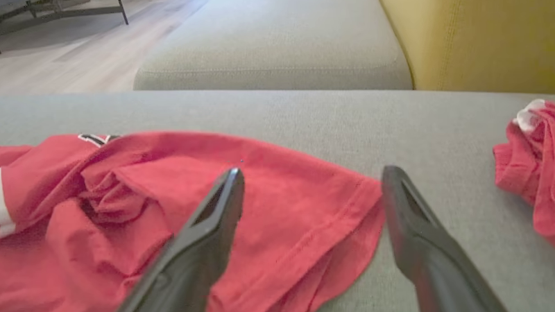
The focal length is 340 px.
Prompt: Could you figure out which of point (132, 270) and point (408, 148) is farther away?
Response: Point (408, 148).

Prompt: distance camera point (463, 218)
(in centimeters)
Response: 24.9 cm.

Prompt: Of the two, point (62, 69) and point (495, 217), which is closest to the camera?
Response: Point (495, 217).

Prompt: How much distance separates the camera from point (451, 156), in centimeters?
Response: 30.9 cm.

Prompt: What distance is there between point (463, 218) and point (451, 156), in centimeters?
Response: 8.0 cm.

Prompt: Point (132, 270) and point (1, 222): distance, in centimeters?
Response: 11.1 cm.

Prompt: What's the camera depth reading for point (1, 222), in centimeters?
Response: 25.4 cm.

